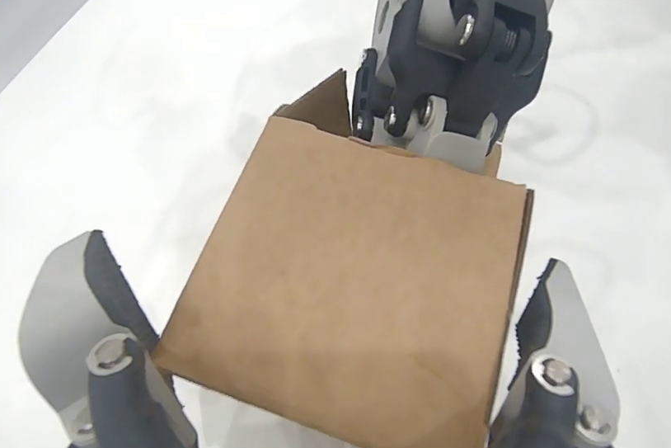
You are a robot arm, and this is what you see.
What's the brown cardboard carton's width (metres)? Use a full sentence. Edge to edge, the brown cardboard carton spans 0.083m.
